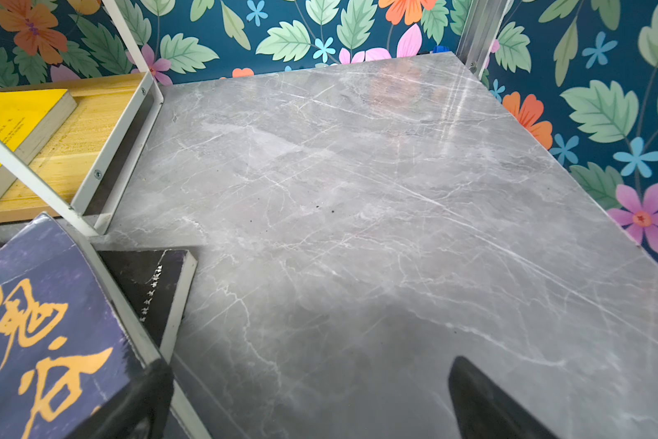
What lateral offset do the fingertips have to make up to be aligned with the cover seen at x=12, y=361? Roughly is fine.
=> Roughly 0.15 m left for the cover seen at x=12, y=361.
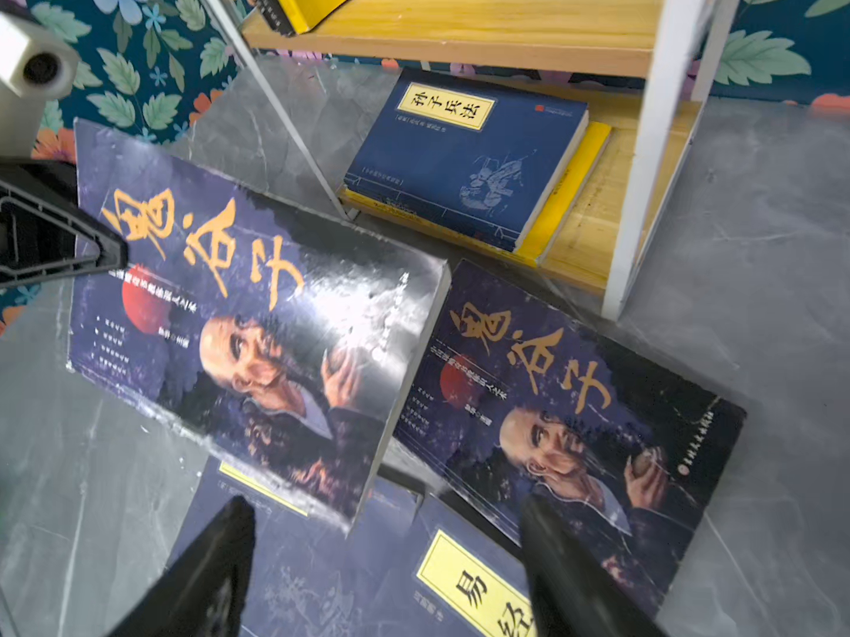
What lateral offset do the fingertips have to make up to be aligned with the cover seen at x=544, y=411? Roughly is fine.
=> Roughly 0.12 m right for the cover seen at x=544, y=411.
